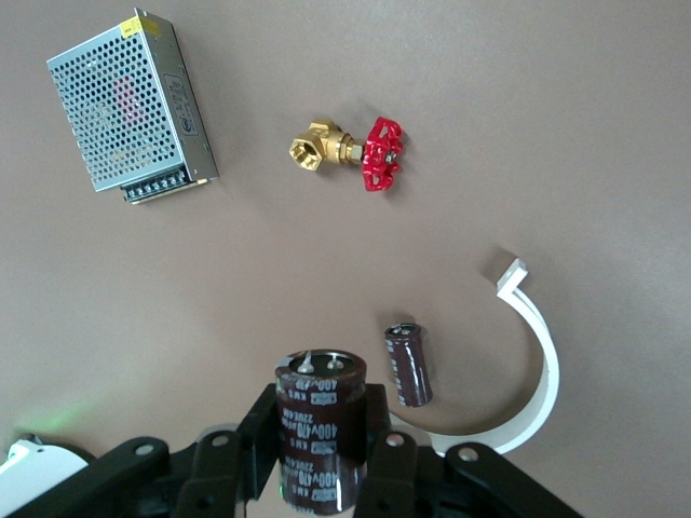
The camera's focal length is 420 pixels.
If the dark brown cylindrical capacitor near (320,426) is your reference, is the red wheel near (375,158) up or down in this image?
up
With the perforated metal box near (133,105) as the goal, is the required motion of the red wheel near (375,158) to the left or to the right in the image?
left
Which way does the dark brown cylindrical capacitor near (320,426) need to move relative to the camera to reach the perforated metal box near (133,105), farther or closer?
farther
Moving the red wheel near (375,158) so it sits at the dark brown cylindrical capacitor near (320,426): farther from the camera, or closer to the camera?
closer
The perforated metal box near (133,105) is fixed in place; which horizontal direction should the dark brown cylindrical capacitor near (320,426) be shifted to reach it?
left
